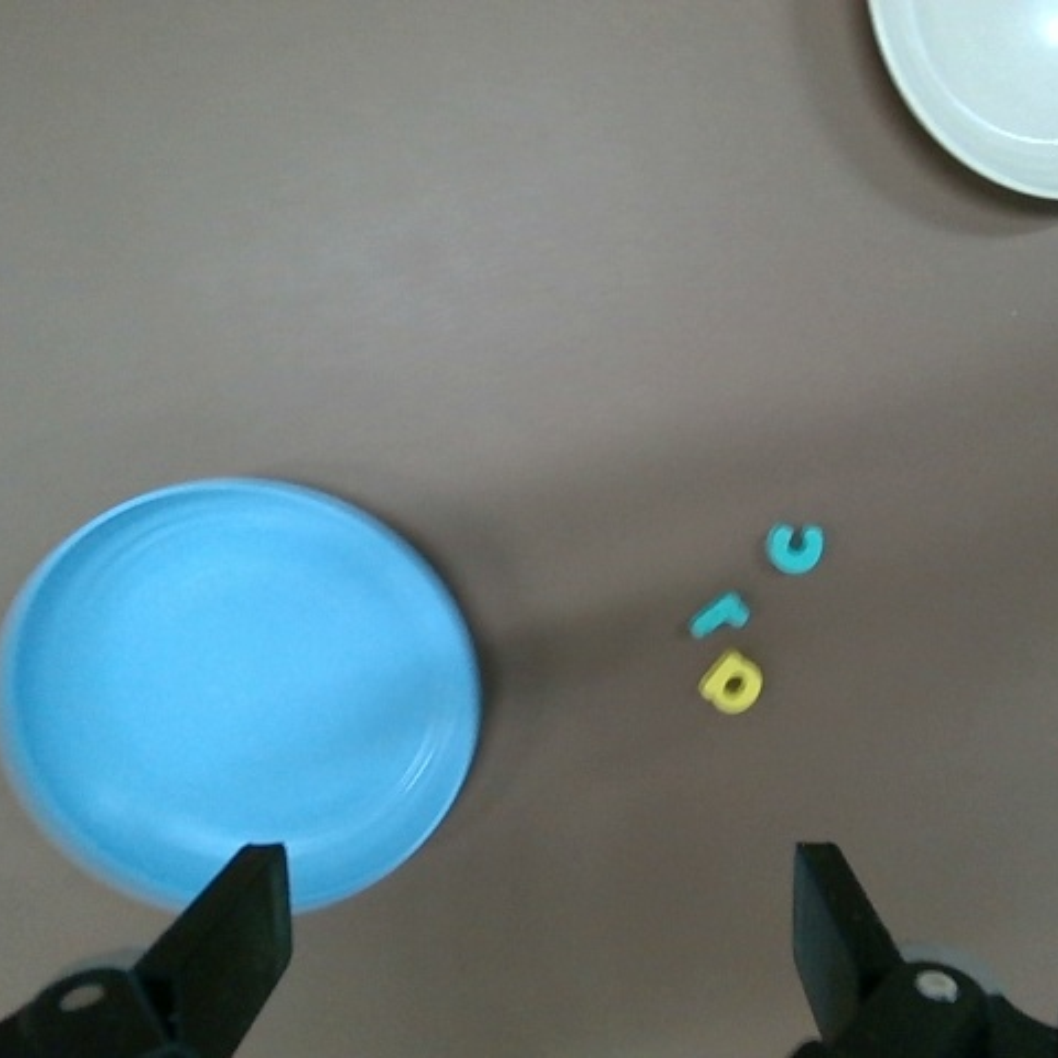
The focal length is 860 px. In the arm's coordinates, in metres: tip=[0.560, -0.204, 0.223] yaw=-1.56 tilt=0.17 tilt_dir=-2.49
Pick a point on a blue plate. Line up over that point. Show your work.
Blue plate: pixel (234, 666)
Going straight down, the gripper lands at: (522, 564)
Gap right in the picture ≈ -0.129 m
Gap up in the picture ≈ -0.038 m
Picture right, in the arm's axes = (cos(yaw), sin(yaw)) = (cos(-1.56), sin(-1.56)) = (0.011, -1.000)
Picture up, in the arm's axes = (-sin(yaw), cos(yaw)) = (1.000, 0.011)
Move = gap right × picture right + gap up × picture up = -0.129 × (0.011, -1.000) + (-0.038) × (1.000, 0.011) = (-0.039, 0.129) m
Target = tip + move = (0.560, -0.204) + (-0.039, 0.129) = (0.521, -0.075) m
Length of the move = √((-0.039)² + 0.129²) = 0.135 m
Lined up to begin with (within 0.02 m)? 0.135 ≥ 0.02, so no
